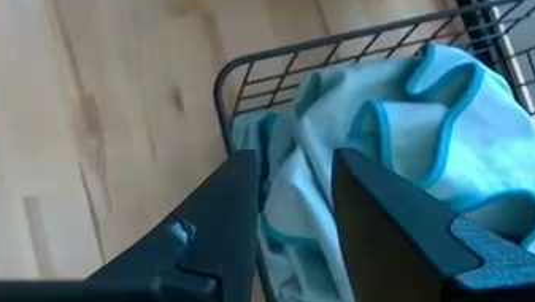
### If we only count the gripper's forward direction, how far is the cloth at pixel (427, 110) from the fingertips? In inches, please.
about 7.9 inches

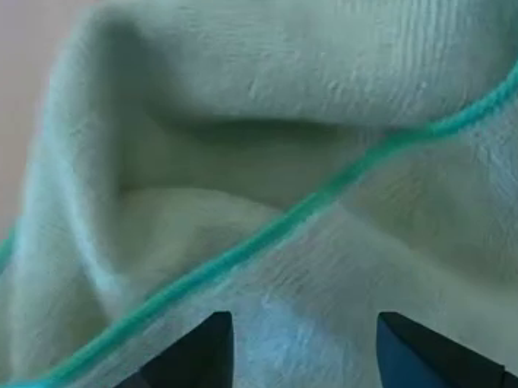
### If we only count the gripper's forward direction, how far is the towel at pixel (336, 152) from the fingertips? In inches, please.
about 1.7 inches

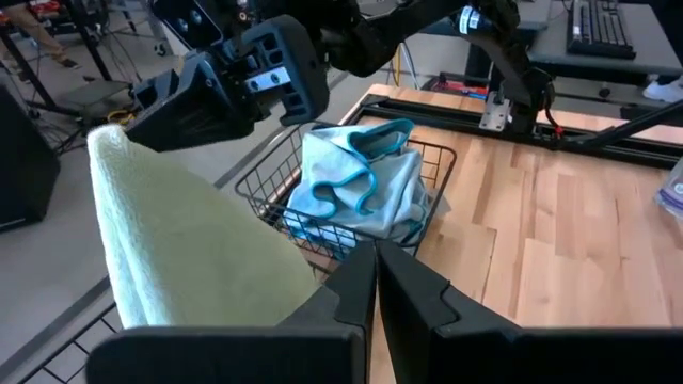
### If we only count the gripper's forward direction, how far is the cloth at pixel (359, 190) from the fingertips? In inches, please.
about 14.3 inches

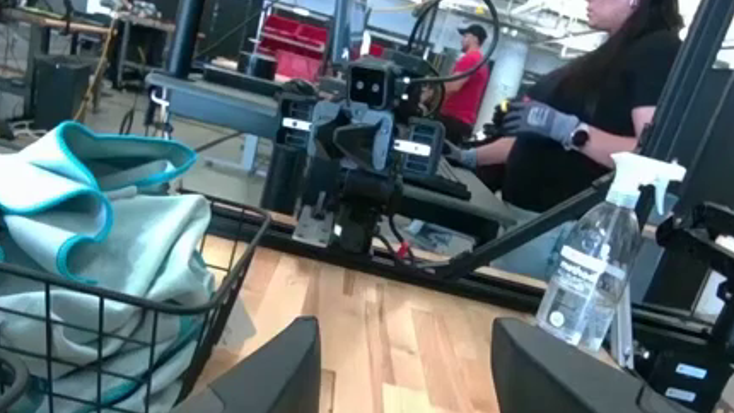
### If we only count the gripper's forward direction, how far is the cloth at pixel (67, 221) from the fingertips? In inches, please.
about 9.2 inches

